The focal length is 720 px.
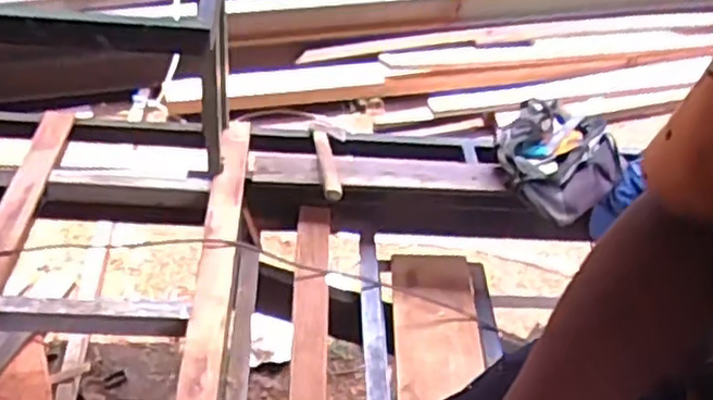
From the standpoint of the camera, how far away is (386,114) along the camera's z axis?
2.65 m

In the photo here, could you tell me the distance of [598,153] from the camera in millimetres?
1522

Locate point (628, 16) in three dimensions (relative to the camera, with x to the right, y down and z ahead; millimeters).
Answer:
(960, -646, 2547)

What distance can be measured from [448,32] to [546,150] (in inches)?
46.98

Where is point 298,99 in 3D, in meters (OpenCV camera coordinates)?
(-0.216, -0.373, 2.681)

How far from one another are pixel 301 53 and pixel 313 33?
92 mm

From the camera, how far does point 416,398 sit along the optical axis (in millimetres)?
1435

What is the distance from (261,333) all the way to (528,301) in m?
0.72

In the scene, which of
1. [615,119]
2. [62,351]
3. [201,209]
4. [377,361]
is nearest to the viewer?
[377,361]

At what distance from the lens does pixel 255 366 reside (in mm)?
1954

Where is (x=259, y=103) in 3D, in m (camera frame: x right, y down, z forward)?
(-0.357, -0.353, 2.649)

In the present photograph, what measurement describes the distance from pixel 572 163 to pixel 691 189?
1.12 m

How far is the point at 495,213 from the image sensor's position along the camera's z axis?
5.022ft

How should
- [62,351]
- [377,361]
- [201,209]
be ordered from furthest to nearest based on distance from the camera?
[62,351] → [201,209] → [377,361]

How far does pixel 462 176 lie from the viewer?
1538 millimetres

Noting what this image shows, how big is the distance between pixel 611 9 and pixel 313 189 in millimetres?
1564

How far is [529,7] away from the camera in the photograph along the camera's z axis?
101.48 inches

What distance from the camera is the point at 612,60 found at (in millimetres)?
2649

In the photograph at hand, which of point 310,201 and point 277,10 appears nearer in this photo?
point 310,201

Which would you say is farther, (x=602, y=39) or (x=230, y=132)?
(x=602, y=39)

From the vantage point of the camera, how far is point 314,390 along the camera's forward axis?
4.147 ft

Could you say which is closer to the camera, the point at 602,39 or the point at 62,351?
the point at 62,351

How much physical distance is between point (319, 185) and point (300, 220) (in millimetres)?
92
